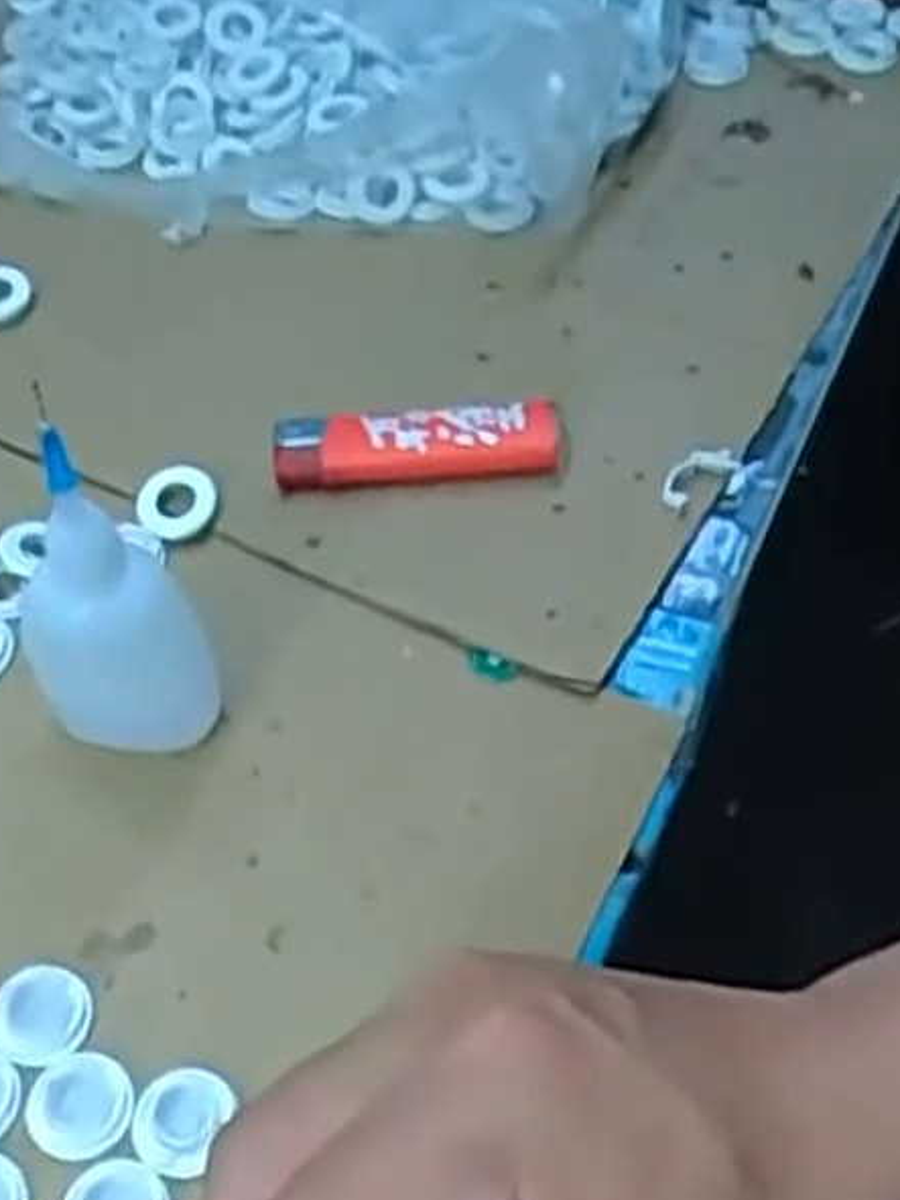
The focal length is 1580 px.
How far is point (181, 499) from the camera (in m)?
0.446
